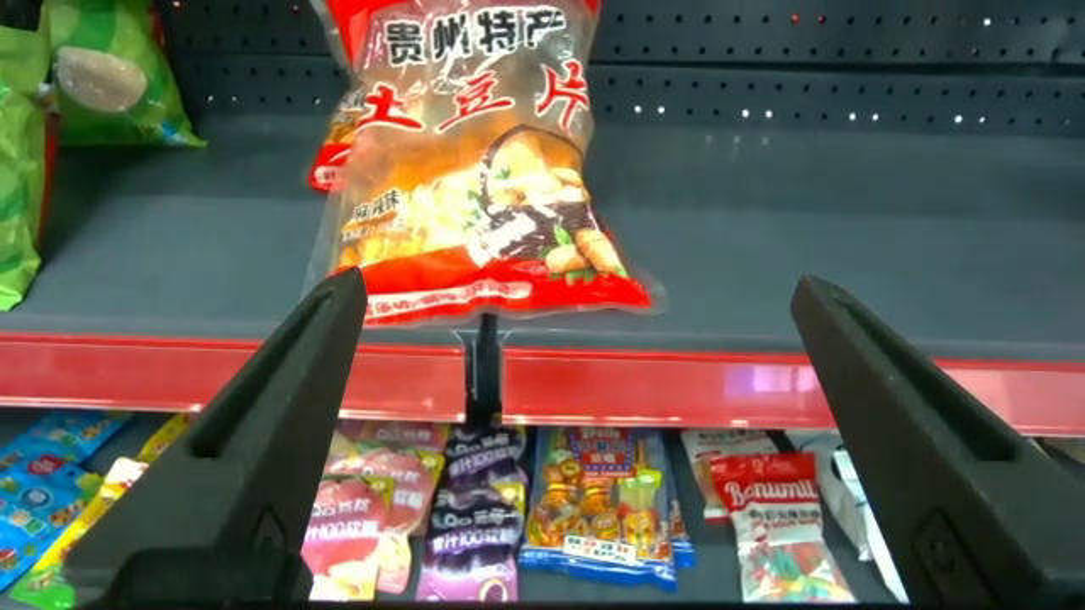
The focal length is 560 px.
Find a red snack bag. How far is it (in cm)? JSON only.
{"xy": [767, 483], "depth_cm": 65.4}
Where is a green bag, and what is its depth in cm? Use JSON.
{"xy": [119, 99], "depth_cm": 41.6}
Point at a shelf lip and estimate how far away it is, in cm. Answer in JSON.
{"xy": [634, 388], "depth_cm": 30.9}
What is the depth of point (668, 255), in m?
0.361
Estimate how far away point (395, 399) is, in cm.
30.8
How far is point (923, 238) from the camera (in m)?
0.391
